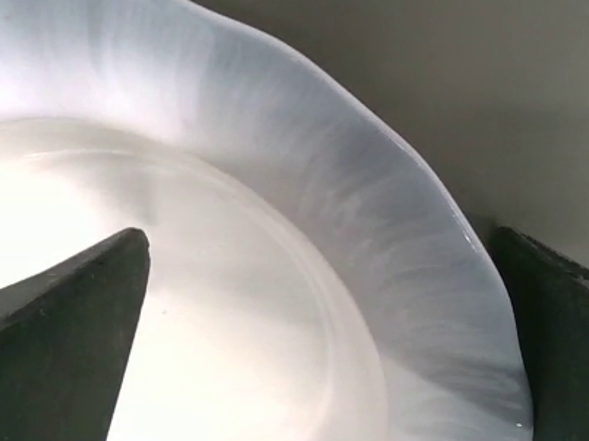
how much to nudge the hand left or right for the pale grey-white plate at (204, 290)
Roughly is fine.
Should be 3 centimetres to the left.
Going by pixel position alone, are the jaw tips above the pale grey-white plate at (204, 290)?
Yes.
